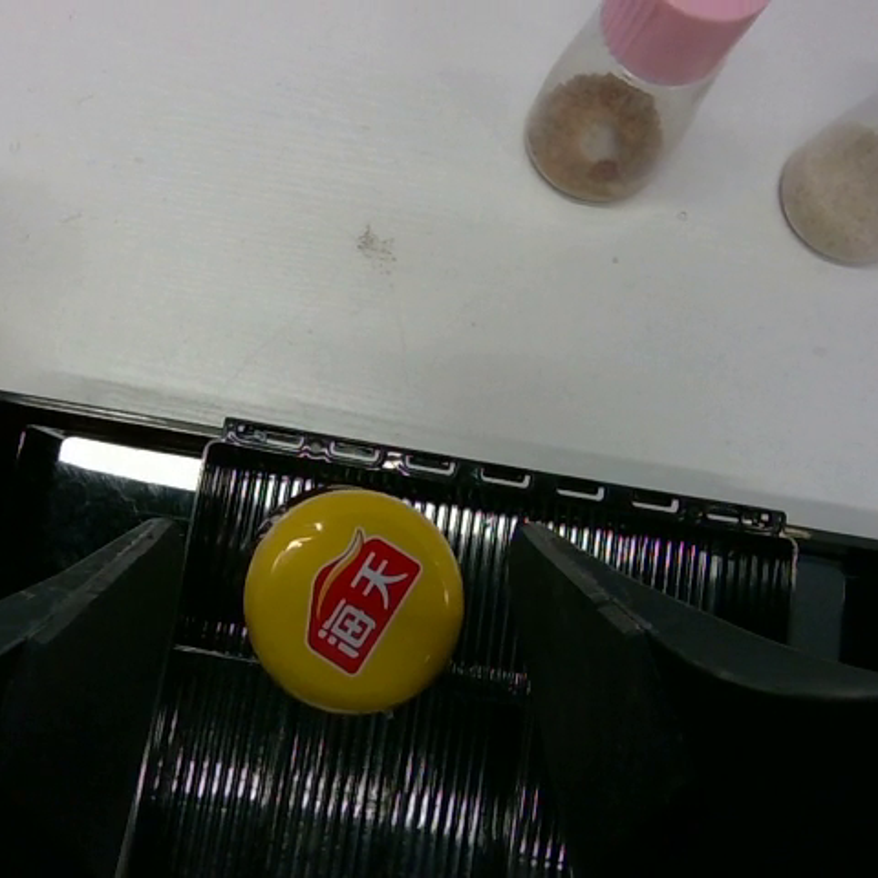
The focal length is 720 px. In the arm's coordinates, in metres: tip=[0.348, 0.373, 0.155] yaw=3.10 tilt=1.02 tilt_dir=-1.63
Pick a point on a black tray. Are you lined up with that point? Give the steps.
Black tray: at (2, 533)
Going straight down, the gripper lands at: (341, 536)
Offset right in the image: about -0.133 m
Offset up in the image: about 0.006 m
Image right, in the arm's axes = (cos(yaw), sin(yaw)) = (cos(3.10), sin(3.10)) = (-0.999, 0.042)
Image up, in the arm's axes = (-sin(yaw), cos(yaw)) = (-0.042, -0.999)
Move = offset right * image right + offset up * image up = -0.133 * (-0.999, 0.042) + 0.006 * (-0.042, -0.999) = (0.133, -0.012) m
New position = tip + move = (0.348, 0.373) + (0.133, -0.012) = (0.481, 0.361) m
Length of the move = sqrt(0.133^2 + (-0.012)^2) = 0.134 m
Lined up (within 0.02 m)? 0.134 >= 0.02, so no
